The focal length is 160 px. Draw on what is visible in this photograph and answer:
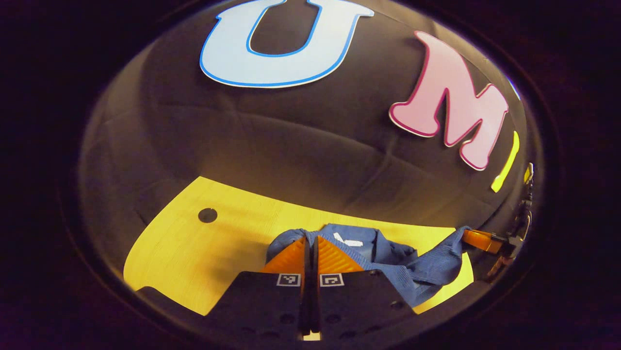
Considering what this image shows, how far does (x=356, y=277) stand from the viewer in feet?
0.230

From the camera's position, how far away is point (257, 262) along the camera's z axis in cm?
30.3

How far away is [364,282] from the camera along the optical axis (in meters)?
0.065

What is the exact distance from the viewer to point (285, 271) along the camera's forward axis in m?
0.085

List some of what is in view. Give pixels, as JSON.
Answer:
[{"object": "blue garment", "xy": [388, 260]}, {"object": "white neck label", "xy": [351, 241]}, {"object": "yellow table", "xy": [204, 253]}]

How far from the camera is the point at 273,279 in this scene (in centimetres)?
7.1

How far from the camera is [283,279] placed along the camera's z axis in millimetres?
71

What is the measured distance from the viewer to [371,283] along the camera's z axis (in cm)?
6.2

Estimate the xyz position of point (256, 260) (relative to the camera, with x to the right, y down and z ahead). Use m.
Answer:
(-0.126, 0.219, 0.307)

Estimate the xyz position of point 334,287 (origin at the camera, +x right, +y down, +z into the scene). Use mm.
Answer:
(13, 66, 64)

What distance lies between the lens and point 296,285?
0.217 ft

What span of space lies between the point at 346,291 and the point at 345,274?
16mm
